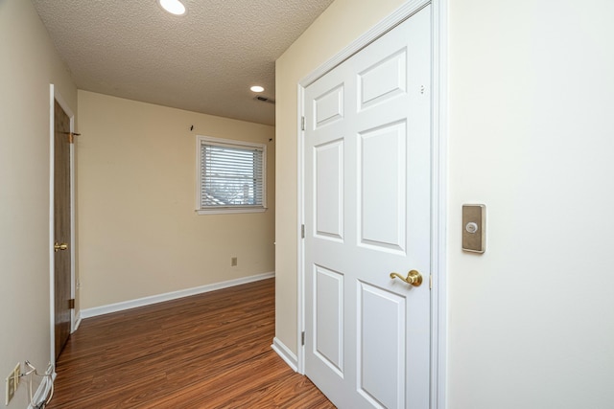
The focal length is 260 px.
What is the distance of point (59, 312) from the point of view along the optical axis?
2.13 meters

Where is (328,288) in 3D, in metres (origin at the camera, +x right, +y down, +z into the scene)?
(0.14, 0.55, 1.66)

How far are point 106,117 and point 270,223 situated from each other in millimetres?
2544

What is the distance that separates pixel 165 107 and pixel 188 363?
2961 millimetres

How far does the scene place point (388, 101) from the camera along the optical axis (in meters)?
1.23

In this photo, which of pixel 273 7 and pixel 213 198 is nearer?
pixel 273 7

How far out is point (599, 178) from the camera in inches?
27.0

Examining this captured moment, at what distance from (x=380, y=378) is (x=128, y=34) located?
8.99ft

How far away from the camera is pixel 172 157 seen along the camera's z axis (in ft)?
11.0

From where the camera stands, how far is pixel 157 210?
329 cm

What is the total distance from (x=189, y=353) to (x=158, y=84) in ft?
8.59

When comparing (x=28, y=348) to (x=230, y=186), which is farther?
(x=230, y=186)

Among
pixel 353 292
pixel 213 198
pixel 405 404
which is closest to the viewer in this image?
pixel 405 404

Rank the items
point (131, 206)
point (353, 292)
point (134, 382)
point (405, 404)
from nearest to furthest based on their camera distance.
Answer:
point (405, 404), point (353, 292), point (134, 382), point (131, 206)

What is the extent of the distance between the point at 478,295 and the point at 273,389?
1.50 metres

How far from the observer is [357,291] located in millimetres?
1438

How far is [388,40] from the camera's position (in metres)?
1.22

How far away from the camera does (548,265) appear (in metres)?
0.77

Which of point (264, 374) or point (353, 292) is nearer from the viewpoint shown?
point (353, 292)

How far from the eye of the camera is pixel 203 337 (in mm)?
2420

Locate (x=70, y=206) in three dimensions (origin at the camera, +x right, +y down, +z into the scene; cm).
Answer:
(-232, 2, 251)

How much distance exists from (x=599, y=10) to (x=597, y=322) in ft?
2.75

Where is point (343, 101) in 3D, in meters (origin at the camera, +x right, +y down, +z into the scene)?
(0.22, -0.61, 1.50)
